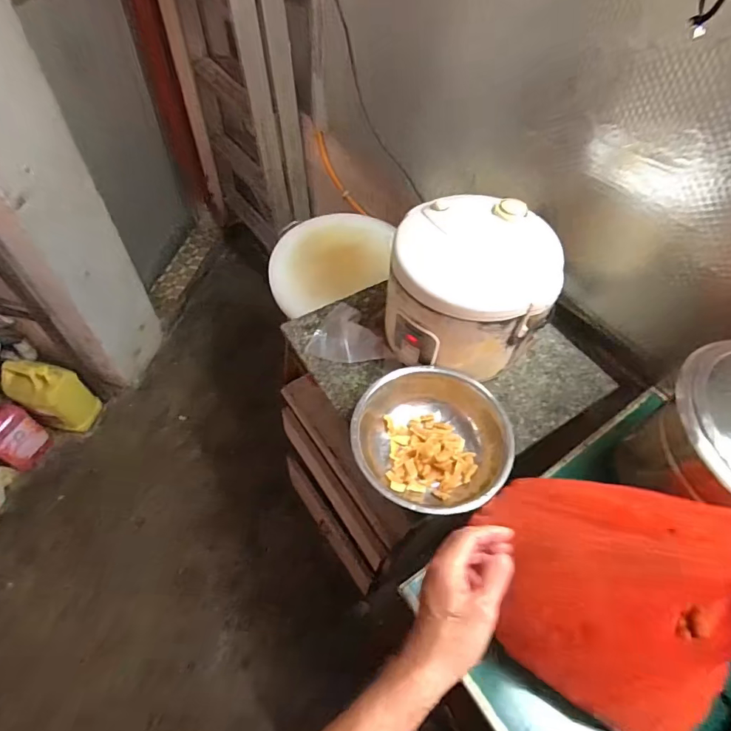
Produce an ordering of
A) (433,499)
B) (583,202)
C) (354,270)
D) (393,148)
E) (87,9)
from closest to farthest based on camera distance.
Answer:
(433,499) → (583,202) → (393,148) → (354,270) → (87,9)

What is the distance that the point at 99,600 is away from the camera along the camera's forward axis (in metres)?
1.29

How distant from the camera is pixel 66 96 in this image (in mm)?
1342

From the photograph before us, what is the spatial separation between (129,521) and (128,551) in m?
0.11

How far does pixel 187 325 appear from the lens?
183.7 centimetres

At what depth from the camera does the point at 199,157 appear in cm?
195.3

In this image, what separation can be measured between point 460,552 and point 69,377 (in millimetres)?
1416

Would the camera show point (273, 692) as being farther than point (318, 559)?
No

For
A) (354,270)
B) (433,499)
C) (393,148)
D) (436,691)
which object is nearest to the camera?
(436,691)

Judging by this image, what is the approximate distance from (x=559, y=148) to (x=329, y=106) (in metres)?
0.71

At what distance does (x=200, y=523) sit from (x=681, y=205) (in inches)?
61.04

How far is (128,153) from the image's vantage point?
1.65m

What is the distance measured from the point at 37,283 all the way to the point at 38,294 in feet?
0.15

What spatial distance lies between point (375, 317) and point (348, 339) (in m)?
0.11

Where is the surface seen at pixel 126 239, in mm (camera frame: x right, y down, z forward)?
(-936, -496, 1748)

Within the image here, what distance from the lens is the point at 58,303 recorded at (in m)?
1.29

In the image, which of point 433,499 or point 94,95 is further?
point 94,95

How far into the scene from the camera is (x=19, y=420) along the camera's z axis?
53.57 inches

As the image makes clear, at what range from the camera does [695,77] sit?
0.58m

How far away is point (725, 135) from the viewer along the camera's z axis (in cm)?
58.6

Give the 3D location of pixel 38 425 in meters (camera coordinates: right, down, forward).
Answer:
(-1.044, 0.191, 1.421)

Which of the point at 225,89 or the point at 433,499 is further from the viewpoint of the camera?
the point at 225,89

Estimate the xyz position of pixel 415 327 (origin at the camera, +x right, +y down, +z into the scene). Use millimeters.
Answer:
(79, -59, 699)
